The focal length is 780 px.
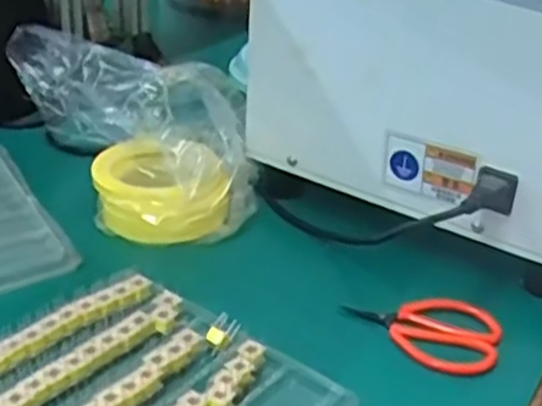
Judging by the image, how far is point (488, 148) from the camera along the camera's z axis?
55.7cm

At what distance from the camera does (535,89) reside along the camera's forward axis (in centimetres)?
52.2

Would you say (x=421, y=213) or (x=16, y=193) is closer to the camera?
(x=421, y=213)

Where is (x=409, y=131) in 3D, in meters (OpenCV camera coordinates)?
(0.105, -0.055, 0.587)

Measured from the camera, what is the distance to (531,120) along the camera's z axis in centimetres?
53.2

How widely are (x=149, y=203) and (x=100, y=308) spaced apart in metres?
0.105

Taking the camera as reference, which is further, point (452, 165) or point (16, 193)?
point (16, 193)

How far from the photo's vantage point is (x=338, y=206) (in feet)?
2.176

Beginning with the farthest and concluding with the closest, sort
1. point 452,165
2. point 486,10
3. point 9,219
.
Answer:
point 9,219 → point 452,165 → point 486,10

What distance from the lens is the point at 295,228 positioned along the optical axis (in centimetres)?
67.2

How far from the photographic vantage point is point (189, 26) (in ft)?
3.684

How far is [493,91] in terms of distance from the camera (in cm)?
54.5

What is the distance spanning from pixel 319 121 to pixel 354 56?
0.206 ft

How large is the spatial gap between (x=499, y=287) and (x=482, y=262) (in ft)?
0.086

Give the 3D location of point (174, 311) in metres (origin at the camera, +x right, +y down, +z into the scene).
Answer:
(-0.065, 0.074, 0.542)

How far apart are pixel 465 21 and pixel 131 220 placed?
29.3 cm

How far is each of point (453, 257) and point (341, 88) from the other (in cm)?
16.0

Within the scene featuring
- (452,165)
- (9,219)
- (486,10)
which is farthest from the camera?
(9,219)

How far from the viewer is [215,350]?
20.72 inches

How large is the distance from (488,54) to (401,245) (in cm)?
17.2

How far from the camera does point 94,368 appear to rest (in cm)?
50.5

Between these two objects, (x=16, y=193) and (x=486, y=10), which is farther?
(x=16, y=193)

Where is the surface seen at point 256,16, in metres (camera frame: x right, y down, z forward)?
(-0.012, -0.150, 0.630)
